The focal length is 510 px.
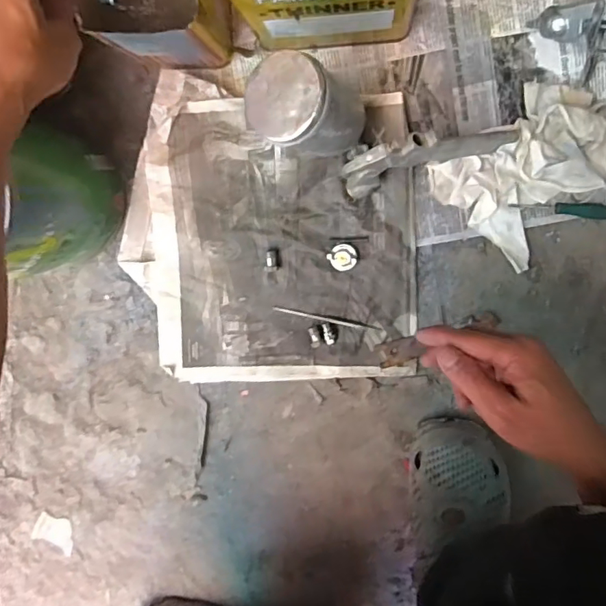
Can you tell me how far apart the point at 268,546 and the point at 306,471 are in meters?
0.110

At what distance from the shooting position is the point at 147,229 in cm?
59.7

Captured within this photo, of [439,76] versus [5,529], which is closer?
[439,76]

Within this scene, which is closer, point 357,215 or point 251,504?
point 357,215

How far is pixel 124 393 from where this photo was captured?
0.666 meters

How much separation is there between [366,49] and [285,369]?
38.0 centimetres

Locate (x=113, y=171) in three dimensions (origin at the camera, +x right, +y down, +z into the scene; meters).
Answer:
(-0.216, -0.153, 0.590)

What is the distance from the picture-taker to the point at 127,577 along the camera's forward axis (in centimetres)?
71.3

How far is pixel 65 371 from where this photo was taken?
66.7 cm

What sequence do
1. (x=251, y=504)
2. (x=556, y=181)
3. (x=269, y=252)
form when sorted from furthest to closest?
(x=251, y=504)
(x=269, y=252)
(x=556, y=181)

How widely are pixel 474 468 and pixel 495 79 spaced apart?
1.420ft

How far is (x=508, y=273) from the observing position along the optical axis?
562 millimetres

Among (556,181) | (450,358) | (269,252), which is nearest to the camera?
(450,358)

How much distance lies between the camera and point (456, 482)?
576 millimetres

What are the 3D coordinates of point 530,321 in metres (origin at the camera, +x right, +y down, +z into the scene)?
(0.261, 0.021, 0.568)

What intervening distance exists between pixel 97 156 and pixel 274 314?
267mm

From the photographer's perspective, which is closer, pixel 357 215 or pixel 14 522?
pixel 357 215

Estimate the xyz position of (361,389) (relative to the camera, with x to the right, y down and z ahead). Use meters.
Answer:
(0.072, 0.102, 0.620)

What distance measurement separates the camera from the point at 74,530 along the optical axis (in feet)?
2.324

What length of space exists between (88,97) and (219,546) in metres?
0.569

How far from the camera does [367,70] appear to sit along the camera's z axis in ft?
1.776

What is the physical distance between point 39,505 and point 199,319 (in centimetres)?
32.7

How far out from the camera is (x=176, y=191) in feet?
1.913
